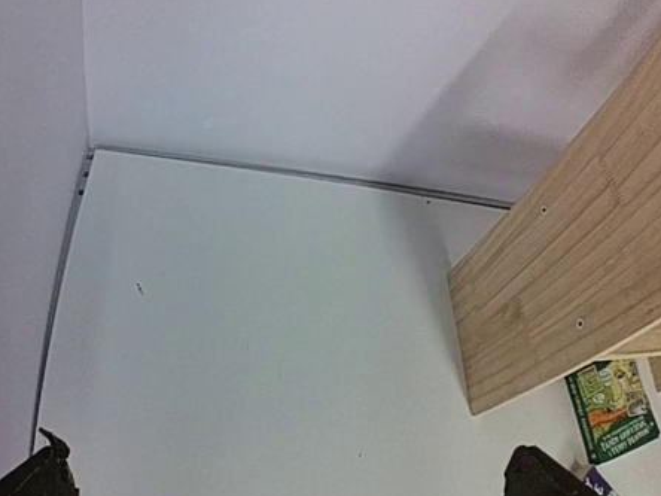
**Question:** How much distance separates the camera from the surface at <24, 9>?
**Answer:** 29.7 cm

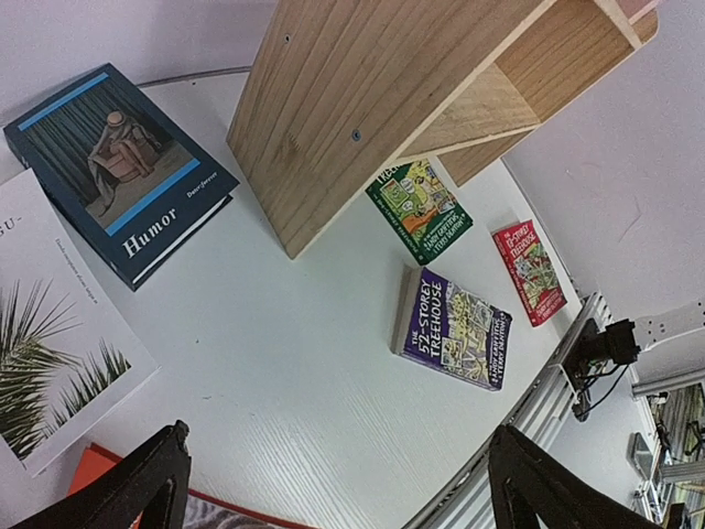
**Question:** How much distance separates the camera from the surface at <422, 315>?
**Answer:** 50.4 cm

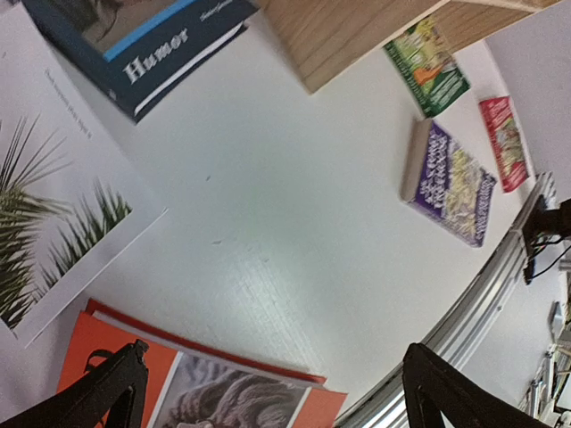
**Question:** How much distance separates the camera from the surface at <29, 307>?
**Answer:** 17.7 cm

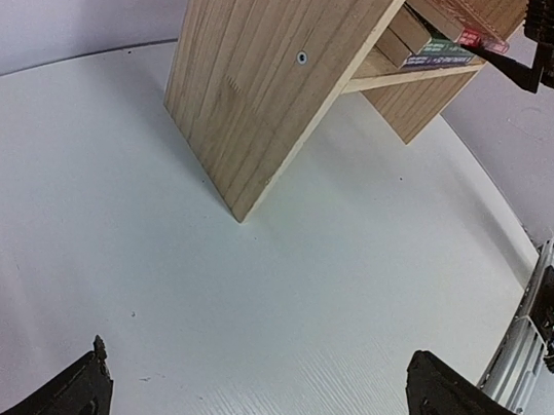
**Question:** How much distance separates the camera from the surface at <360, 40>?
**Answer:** 20.1 cm

